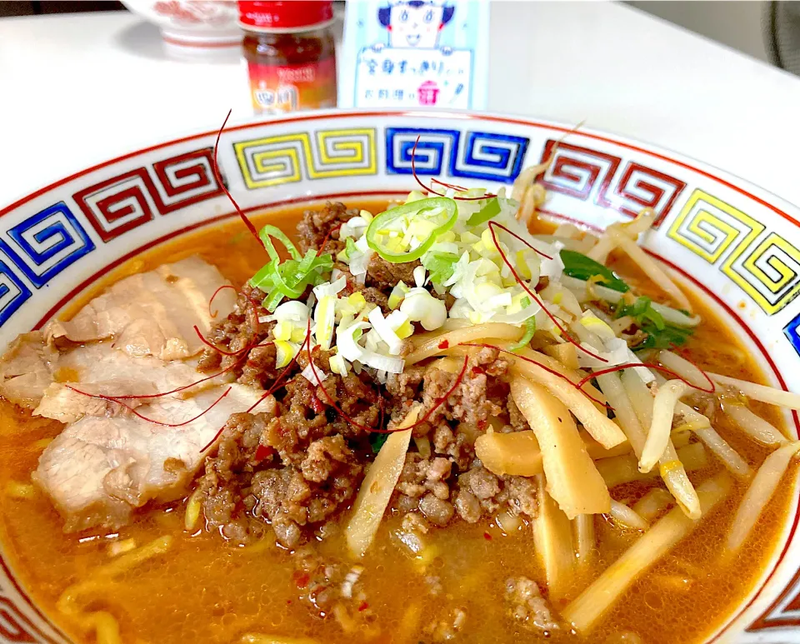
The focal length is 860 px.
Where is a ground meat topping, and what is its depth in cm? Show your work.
Location: (338, 420)
Edge pixels: (201, 365), (526, 427)
Span in pixels = √((526 - 201)² + (427 - 365)²) = 331 px
True span ≈ 8.1 cm
Depth = focal length × true span / span in pixels = 860 × 8.1 / 331 = 21.0 cm
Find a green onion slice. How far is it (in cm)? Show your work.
Location: (406, 227)
Edge pixels: (369, 247), (457, 206)
Span in pixels = √((457 - 369)² + (247 - 206)²) = 97 px
True span ≈ 2.5 cm
Depth = focal length × true span / span in pixels = 860 × 2.5 / 97 = 22.2 cm
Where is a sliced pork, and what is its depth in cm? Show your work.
Location: (135, 456)
Edge pixels: (50, 496), (272, 397)
Span in pixels = √((272 - 50)² + (496 - 397)²) = 243 px
True span ≈ 5.9 cm
Depth = focal length × true span / span in pixels = 860 × 5.9 / 243 = 20.9 cm
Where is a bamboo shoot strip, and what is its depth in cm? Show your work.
Location: (642, 557)
Edge pixels: (570, 622), (728, 476)
Span in pixels = √((728 - 570)² + (622 - 476)²) = 215 px
True span ≈ 4.9 cm
Depth = focal length × true span / span in pixels = 860 × 4.9 / 215 = 19.6 cm
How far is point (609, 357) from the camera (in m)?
0.22
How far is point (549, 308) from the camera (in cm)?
22.2
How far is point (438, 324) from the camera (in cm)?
21.7
